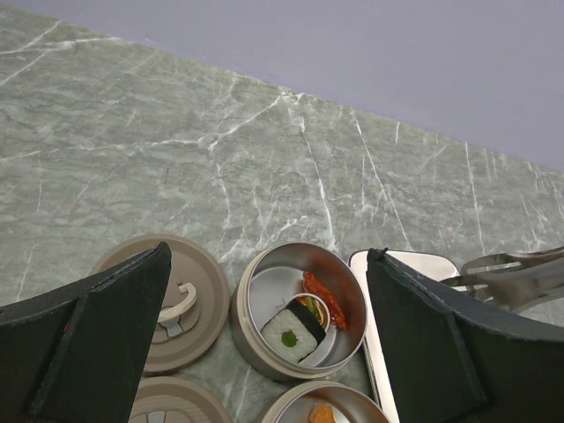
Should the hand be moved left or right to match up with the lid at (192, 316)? left
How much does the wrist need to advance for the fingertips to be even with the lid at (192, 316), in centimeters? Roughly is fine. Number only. 3
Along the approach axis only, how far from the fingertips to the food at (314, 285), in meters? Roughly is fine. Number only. 0.08
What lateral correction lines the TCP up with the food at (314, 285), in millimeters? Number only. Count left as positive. -37
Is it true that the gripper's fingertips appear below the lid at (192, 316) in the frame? no
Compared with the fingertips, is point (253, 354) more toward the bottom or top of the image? bottom
